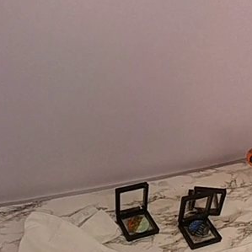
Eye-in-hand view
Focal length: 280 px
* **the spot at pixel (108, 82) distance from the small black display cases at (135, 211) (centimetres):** 28.0
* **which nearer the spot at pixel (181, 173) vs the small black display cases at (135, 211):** small black display cases at (135, 211)
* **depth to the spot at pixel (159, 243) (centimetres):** 52.2
